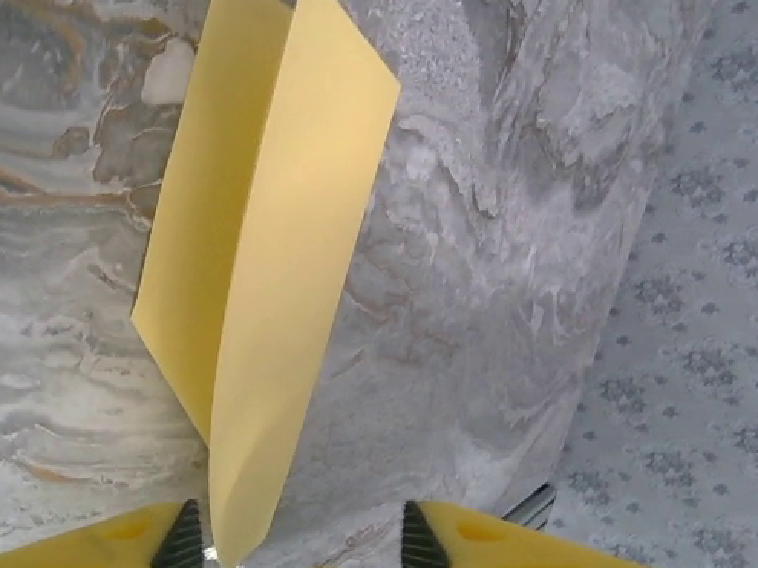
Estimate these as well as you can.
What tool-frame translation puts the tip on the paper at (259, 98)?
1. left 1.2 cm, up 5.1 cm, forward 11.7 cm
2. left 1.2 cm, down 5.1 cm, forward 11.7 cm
1.
